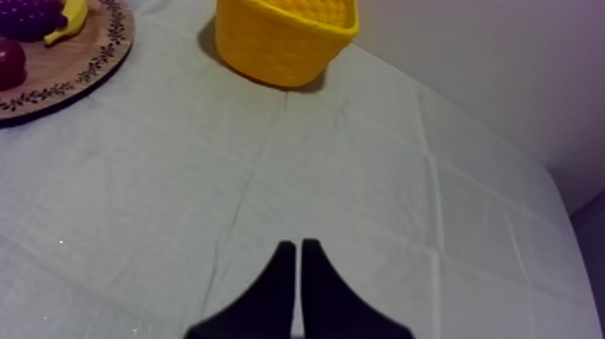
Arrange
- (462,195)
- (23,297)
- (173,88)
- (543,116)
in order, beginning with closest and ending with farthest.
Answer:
(23,297), (173,88), (462,195), (543,116)

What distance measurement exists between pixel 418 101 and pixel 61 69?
1.779 feet

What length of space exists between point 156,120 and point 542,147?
82.7 centimetres

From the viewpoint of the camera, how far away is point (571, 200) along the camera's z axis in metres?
0.85

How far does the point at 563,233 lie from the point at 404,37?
1.685 ft

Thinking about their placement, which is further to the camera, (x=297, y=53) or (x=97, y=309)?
(x=297, y=53)

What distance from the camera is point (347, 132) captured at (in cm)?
43.7

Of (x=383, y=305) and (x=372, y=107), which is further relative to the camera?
(x=372, y=107)

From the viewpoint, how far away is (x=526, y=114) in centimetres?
66.9

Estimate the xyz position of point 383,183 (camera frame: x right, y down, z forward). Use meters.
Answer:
(0.084, 0.015, 0.409)

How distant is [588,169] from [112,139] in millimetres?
1067

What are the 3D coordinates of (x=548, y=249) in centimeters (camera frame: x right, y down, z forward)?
(42.6, 14.1, 51.4)

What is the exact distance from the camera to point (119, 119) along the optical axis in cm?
29.5

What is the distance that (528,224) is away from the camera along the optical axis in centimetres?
52.9

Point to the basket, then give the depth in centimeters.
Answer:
(282, 39), 36.2 centimeters

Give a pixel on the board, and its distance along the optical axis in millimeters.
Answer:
(85, 61), 303 millimeters

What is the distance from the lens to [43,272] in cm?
18.6

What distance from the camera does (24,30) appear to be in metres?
0.27

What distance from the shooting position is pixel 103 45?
1.074 ft
